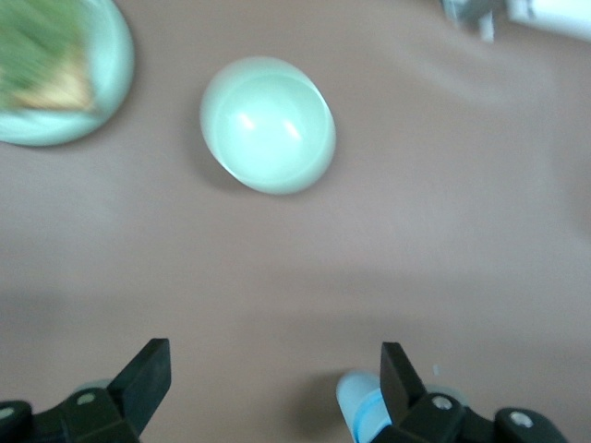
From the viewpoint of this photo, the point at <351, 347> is 45.6 centimeters away.
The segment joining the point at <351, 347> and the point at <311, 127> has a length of 27.8 centimeters.
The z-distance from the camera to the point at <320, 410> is 44.7 centimeters.
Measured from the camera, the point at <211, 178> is 42.2 centimeters away.
